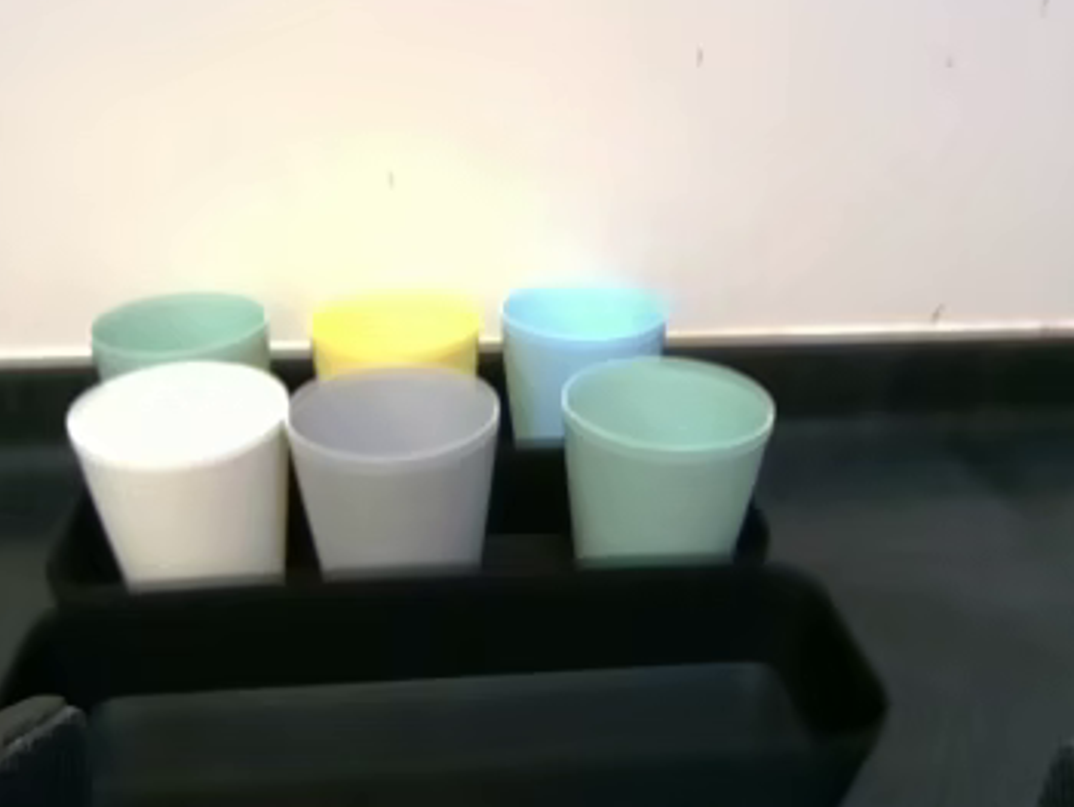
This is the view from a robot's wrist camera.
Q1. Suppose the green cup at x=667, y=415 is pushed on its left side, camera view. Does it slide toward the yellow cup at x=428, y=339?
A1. No.

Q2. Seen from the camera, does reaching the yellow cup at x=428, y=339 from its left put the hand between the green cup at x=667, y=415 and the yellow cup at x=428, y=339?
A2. No.

